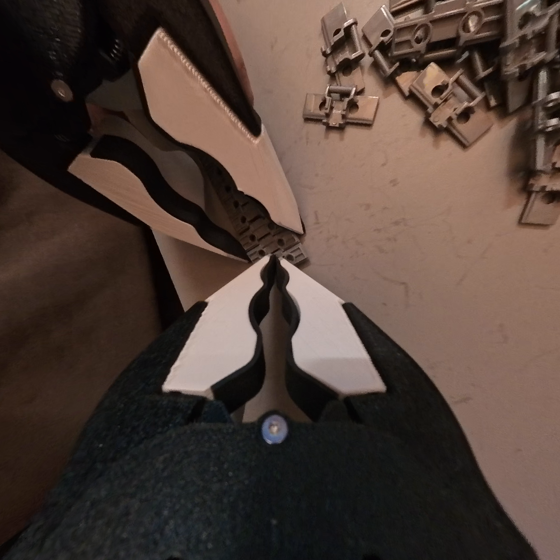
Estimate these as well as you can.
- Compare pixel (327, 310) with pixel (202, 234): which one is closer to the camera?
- It looks like pixel (327, 310) is nearer.
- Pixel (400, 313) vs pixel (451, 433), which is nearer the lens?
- Pixel (451, 433) is closer to the camera.
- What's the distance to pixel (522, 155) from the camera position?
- Roughly 10 centimetres from the viewpoint.
